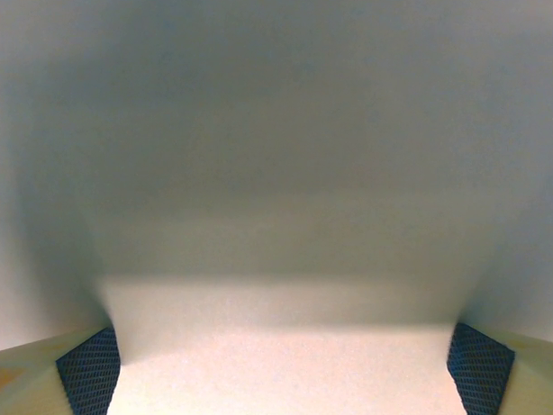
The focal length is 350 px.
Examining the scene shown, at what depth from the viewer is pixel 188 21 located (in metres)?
0.07

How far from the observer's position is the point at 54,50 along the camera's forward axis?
69 millimetres

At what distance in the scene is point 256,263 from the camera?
0.274ft

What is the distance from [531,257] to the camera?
0.269 ft

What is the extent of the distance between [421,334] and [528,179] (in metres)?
0.04

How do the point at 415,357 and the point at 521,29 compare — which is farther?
the point at 415,357

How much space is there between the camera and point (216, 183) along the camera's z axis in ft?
0.25

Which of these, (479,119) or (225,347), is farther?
(225,347)

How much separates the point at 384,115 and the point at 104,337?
0.273 ft

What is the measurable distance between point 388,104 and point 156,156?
49mm

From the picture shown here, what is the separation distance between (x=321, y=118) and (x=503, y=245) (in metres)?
0.05

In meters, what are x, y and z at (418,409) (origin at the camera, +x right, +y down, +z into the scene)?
(0.041, 0.058, 0.099)

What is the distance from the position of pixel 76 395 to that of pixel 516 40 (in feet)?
0.38

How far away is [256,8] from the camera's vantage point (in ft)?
0.22

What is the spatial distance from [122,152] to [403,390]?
0.10 metres

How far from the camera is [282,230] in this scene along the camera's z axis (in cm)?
8.1

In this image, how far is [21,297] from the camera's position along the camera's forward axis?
0.09m

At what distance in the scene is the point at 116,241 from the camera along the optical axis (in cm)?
8.2

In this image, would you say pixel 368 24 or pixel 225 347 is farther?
pixel 225 347

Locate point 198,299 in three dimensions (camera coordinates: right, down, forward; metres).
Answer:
(-0.019, 0.023, 0.087)

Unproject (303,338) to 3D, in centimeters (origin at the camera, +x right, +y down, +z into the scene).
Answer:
(0.7, 3.4, 9.1)
